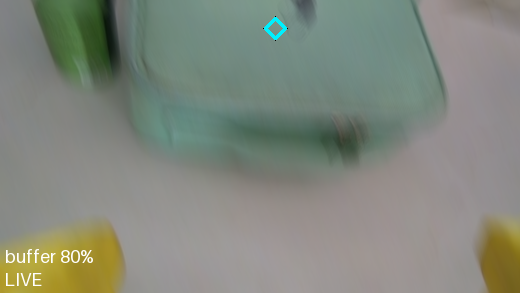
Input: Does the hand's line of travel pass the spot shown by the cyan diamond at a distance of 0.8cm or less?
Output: Nope.
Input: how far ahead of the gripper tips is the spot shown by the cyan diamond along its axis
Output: About 21.2cm.
